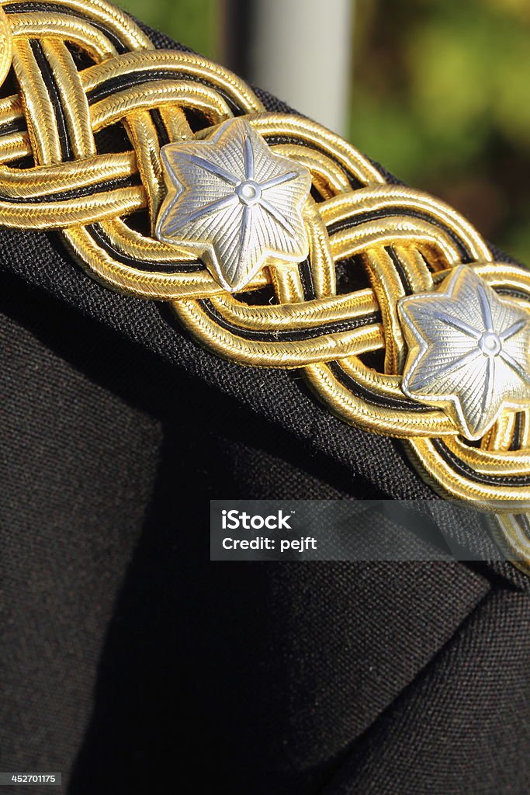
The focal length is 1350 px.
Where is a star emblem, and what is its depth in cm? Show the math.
Position in the image: (233, 203)
Opposite edges: (181, 144), (285, 260)
Span in the image = √((285 - 181)² + (260 - 144)²) = 156 px
Actual span ≈ 2.2 cm
Depth = focal length × actual span / span in the image = 1350 × 2.2 / 156 = 19.0 cm
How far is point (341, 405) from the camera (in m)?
0.197
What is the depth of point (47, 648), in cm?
23.8
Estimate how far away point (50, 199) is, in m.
0.187
